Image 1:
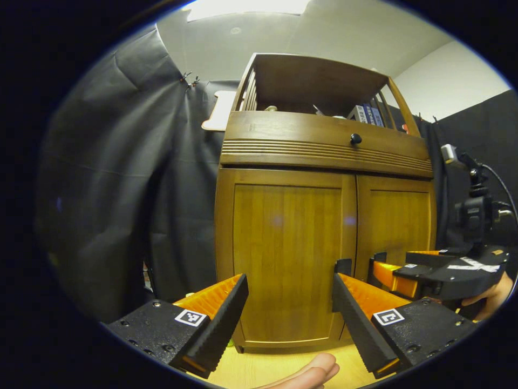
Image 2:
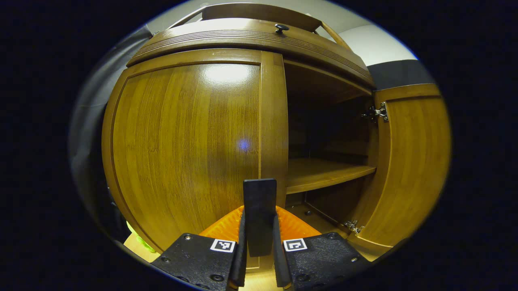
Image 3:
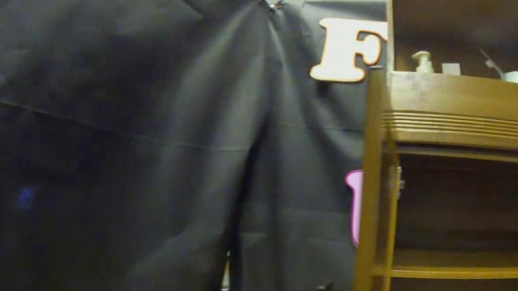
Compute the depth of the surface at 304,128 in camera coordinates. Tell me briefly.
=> Approximately 86.3 cm.
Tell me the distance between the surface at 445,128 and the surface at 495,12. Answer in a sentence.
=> It's about 55.0 cm.
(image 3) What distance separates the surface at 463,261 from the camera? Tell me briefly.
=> Close to 37.7 cm.
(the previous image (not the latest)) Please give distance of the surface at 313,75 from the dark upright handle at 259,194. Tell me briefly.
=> Around 23.5 cm.
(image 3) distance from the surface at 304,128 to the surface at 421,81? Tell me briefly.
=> Looks like 46.6 cm.
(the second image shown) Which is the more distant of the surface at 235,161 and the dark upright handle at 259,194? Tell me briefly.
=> The surface at 235,161, I'd say.
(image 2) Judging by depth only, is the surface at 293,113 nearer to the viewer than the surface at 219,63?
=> no
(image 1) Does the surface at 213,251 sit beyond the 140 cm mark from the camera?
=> no
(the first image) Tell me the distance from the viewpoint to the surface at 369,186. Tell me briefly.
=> Close to 28.8 cm.
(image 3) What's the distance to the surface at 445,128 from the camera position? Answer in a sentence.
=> The depth is 37.1 cm.
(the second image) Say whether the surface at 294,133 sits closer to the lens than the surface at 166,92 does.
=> no
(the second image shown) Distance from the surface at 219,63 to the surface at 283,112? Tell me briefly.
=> Looks like 10.7 cm.
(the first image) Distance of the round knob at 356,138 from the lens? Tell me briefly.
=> About 29.0 cm from the camera.
